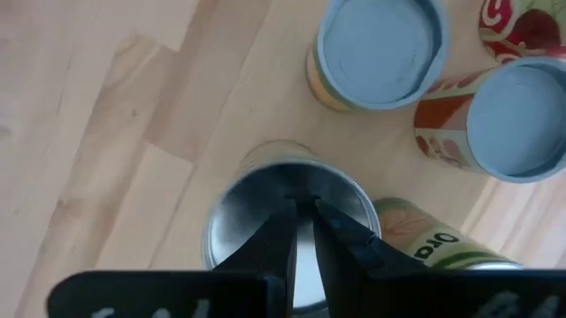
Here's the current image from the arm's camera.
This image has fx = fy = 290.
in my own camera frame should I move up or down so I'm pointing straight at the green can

Should be down.

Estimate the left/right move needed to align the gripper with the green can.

I'd say 6.0 cm right.

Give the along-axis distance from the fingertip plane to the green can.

I'd say 3.2 cm.

